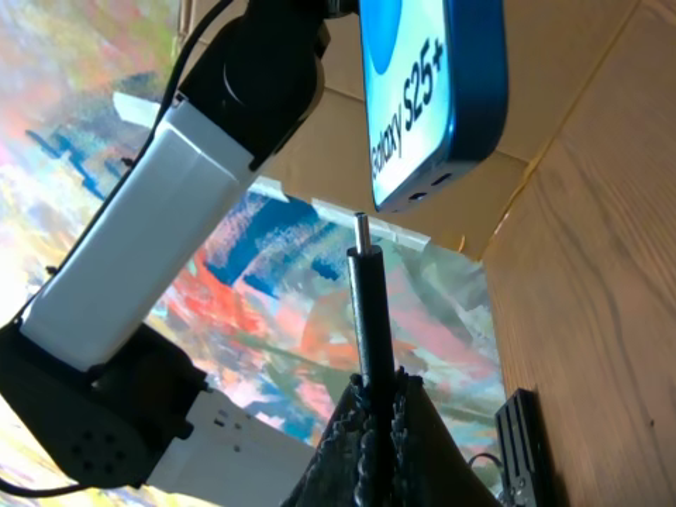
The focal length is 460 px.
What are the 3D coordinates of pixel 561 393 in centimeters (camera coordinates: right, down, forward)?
(24.2, 15.2, 47.7)

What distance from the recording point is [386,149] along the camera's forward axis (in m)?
0.086

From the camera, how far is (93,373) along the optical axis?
0.980 feet

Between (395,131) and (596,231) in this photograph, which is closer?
(395,131)

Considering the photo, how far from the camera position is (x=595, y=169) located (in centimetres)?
54.7

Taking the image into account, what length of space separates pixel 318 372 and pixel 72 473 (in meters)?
0.879

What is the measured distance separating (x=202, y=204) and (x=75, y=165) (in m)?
0.785

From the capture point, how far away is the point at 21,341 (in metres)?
0.281

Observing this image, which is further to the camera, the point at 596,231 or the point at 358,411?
the point at 596,231

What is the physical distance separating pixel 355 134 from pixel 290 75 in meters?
0.541

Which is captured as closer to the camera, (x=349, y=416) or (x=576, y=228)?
(x=349, y=416)

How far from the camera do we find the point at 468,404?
1.120 m

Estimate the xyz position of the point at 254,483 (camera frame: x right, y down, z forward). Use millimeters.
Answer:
(-59, 165, 331)

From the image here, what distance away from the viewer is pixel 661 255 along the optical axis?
0.393 m

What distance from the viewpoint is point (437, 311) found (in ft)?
3.183

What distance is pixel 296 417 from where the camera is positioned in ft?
4.169

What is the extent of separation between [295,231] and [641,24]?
2.120ft

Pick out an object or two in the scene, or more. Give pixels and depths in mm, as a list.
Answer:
- plug [365, 303]: 88 mm
